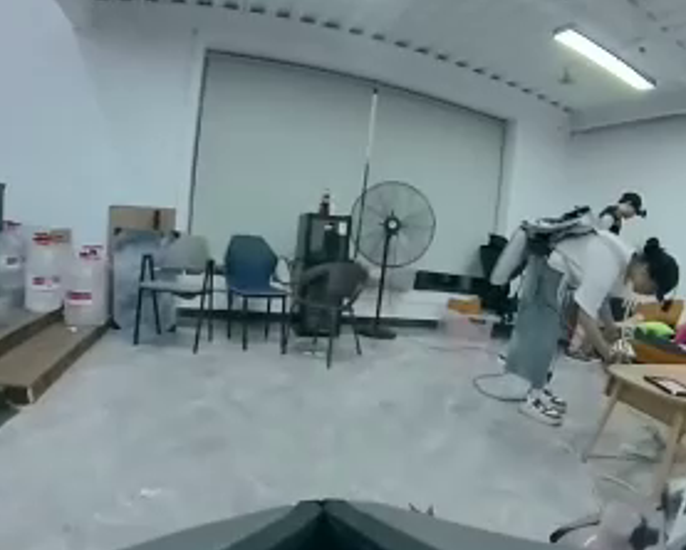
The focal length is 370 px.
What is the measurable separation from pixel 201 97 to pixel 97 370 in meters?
2.549

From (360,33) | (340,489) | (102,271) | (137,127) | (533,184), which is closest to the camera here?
(340,489)

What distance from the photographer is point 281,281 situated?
3.254m

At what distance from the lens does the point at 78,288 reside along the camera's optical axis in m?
2.112

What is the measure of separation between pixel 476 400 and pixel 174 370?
68.40 inches

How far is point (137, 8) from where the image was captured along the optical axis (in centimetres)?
269.0

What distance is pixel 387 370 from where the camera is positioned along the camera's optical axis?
7.873ft

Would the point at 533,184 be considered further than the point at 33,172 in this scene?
Yes

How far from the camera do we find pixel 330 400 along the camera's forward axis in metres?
1.829

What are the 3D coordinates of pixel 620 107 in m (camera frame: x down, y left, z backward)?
(-1.879, -3.060, -3.517)

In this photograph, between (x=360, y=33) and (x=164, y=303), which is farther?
(x=360, y=33)

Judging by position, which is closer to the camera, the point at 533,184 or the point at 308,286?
the point at 308,286

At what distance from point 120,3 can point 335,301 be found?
324.3 centimetres

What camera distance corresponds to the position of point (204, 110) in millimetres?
3146

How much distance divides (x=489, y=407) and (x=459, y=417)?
276 mm

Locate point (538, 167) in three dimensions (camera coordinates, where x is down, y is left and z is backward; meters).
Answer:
(-1.289, -2.305, -4.147)

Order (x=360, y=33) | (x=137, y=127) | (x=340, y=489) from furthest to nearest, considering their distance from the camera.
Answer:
(x=360, y=33) → (x=137, y=127) → (x=340, y=489)

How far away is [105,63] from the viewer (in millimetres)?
2692

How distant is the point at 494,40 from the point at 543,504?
3.566 metres

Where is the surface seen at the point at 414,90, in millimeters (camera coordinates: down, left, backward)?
(-1863, -735, -3598)

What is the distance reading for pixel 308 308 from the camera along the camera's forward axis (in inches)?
113.78

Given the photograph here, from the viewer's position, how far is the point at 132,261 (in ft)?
7.985

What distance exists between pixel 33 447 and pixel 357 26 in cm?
381.2
